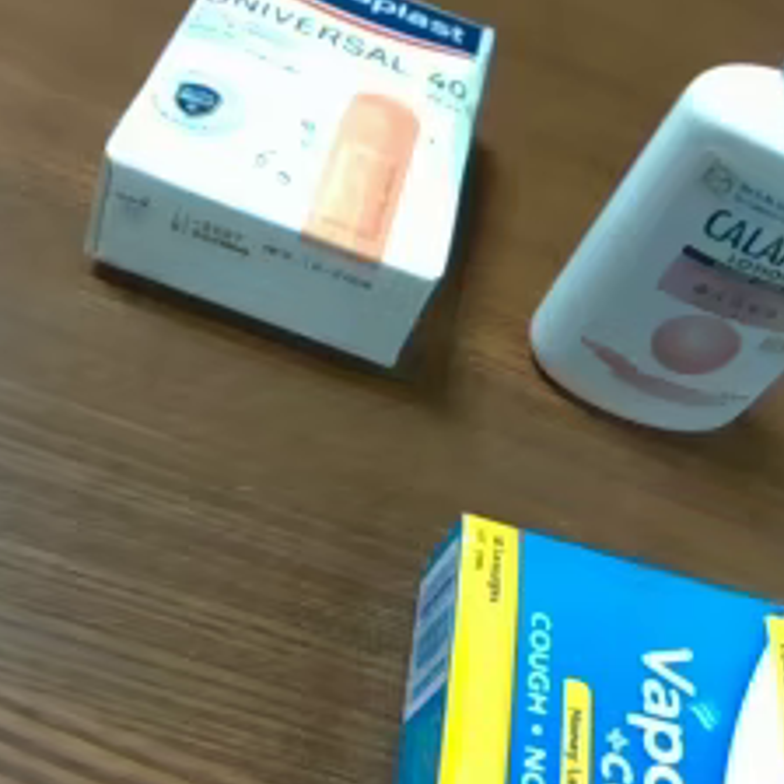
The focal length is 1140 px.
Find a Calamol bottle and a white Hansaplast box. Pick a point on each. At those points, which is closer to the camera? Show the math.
Calamol bottle: pixel (775, 197), depth ≈ 23.8 cm
White Hansaplast box: pixel (285, 159), depth ≈ 26.3 cm
Depths: 23.8 < 26.3
Answer: Calamol bottle
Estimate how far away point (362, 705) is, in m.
0.23
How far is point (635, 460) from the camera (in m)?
0.30
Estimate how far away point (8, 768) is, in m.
0.20
